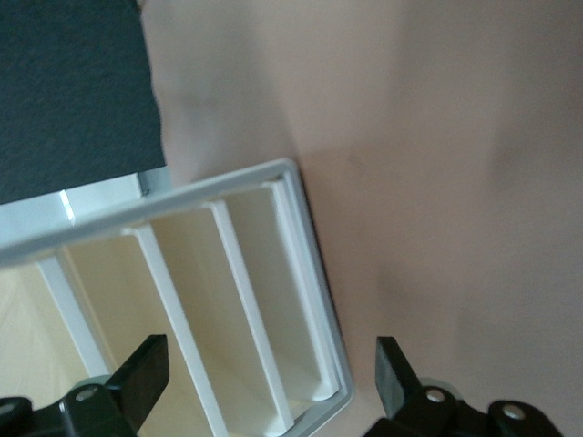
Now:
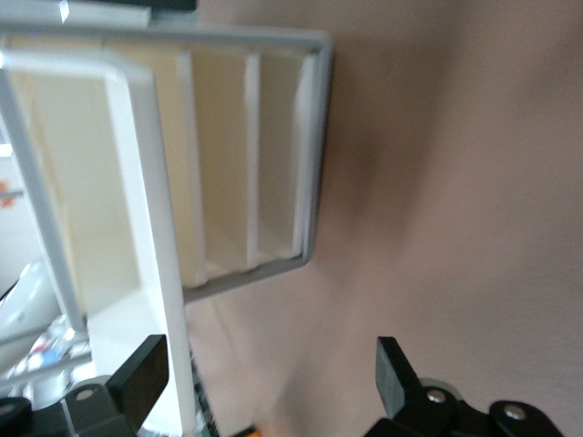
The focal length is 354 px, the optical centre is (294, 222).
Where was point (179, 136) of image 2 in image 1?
[162, 310]
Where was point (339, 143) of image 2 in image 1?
[337, 256]
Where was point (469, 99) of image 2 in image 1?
[459, 177]
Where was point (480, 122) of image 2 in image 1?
[483, 197]
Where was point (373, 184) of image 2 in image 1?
[390, 291]
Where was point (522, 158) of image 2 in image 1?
[555, 224]
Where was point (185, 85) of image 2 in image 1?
[153, 257]
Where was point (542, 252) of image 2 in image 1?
out of view
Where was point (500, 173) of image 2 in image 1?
[536, 246]
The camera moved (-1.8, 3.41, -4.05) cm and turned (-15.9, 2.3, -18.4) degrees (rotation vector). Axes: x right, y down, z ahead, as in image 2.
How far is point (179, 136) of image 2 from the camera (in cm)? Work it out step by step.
In image 1: (162, 310)
Lens distortion: small
Corrected for the turn = (162, 310) rotated by (15.9, -2.3, 18.4) degrees = (142, 164)
Parallax in x = 142 - 179 = -37 px
Pixels from centre = 142 - 294 = -152 px
Depth = (focal length * move right - pixels from centre * move ahead) / parallax = (354 * (-1.8) - (-152) * (-4.05)) / (-37) = (-637.2 - 615.6) / (-37) = -1252.8 / (-37) = 33.9 cm
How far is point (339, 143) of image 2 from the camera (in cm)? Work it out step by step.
In image 1: (337, 256)
Lens distortion: small
Corrected for the turn = (337, 256) rotated by (15.9, -2.3, 18.4) degrees = (326, 168)
Parallax in y = 168 - 143 = 25 px
Pixels from centre = 168 - 222 = -54 px
Depth = (focal length * move down - pixels from centre * move ahead) / parallax = (354 * 3.41 - (-54) * (-4.05)) / 25 = (1207.14 - 218.7) / 25 = 988.44 / 25 = 39.5 cm
